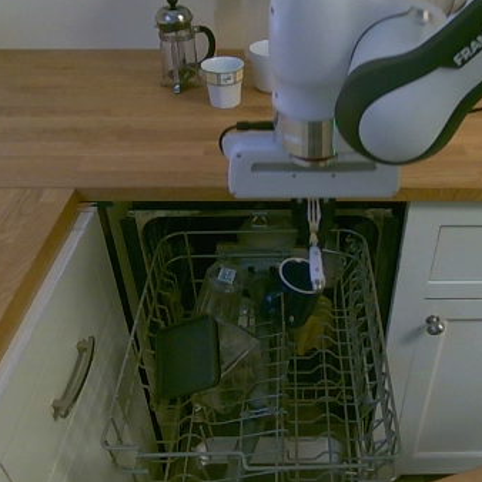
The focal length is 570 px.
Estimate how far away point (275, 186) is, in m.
0.664
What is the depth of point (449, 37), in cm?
42.0
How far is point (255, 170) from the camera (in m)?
0.649
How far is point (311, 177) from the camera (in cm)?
65.3
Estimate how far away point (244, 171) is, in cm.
65.1
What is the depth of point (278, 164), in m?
0.645
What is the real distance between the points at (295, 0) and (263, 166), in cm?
19.8
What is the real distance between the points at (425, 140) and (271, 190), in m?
0.243
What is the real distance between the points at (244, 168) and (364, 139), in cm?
20.7
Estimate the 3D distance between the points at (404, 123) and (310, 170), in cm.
20.5
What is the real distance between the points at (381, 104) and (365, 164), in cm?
19.1
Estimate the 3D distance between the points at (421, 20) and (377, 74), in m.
0.099
